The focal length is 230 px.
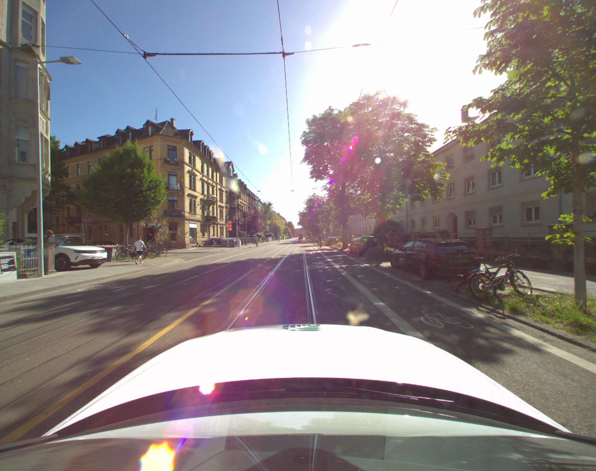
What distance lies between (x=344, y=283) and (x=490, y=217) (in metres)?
18.2

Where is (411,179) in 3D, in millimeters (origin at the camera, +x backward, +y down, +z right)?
(-14139, -3349, 6832)

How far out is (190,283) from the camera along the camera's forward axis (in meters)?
7.82

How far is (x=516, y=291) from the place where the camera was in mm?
5897

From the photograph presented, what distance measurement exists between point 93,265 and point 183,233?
2122 cm

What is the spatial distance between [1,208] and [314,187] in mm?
19897

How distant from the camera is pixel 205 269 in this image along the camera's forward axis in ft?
37.3

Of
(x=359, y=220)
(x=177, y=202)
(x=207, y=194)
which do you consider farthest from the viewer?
(x=359, y=220)

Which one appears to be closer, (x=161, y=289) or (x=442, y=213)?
(x=161, y=289)

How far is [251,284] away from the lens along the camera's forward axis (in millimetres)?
7498

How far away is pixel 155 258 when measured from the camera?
18.8m

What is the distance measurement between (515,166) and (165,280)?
36.2 feet

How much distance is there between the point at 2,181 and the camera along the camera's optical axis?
13.2 metres

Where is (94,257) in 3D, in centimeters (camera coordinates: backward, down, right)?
(-1204, 111, -1045)

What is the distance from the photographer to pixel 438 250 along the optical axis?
797 cm

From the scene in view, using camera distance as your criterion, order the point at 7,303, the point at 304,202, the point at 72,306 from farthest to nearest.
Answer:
1. the point at 304,202
2. the point at 7,303
3. the point at 72,306

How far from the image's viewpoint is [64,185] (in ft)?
109

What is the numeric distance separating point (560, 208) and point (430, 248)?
12032 millimetres

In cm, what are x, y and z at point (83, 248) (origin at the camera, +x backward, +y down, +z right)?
(-1179, 65, -1080)

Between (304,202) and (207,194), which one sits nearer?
(207,194)

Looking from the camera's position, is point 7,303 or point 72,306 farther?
point 7,303

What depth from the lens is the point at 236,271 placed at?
34.2 feet

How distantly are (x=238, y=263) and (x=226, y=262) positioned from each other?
96 cm
